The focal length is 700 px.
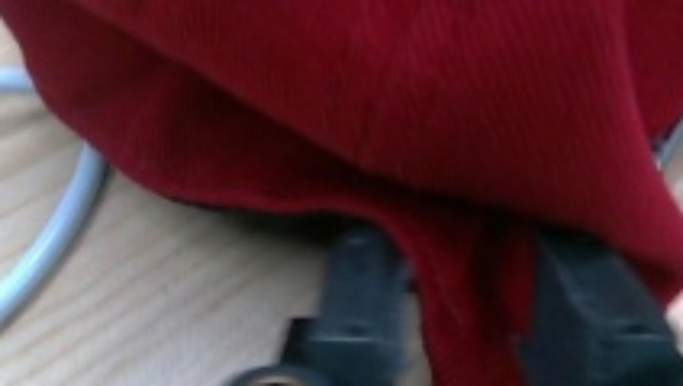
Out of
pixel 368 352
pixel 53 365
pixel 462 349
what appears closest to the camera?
pixel 368 352

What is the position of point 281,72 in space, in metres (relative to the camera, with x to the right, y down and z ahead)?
(-0.007, -0.014, 0.083)

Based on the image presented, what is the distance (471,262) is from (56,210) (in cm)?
9.9

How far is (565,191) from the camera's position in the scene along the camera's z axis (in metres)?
0.083

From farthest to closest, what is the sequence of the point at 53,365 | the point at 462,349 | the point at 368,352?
the point at 53,365 > the point at 462,349 > the point at 368,352

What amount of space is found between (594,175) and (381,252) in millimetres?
29

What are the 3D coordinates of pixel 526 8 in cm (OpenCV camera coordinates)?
(1.9, -1.9, 7.2)

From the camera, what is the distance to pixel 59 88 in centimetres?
12.0

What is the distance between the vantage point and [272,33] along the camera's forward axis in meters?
0.081

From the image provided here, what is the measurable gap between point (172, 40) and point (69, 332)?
0.079m

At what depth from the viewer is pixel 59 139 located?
16.5cm

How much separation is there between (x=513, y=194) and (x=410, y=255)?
1.6 cm

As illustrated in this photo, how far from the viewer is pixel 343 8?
0.255ft

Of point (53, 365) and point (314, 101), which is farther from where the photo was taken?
point (53, 365)

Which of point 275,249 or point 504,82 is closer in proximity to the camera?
point 504,82

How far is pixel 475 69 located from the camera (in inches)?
2.97

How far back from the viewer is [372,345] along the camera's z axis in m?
0.074

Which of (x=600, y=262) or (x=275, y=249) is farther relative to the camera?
(x=275, y=249)

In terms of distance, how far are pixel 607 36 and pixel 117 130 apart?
80 mm

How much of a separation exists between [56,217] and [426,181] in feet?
0.306

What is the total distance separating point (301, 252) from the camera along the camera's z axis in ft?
0.488

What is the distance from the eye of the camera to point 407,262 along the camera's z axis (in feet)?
0.309

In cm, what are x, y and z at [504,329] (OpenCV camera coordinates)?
(2.3, 2.0, 9.8)
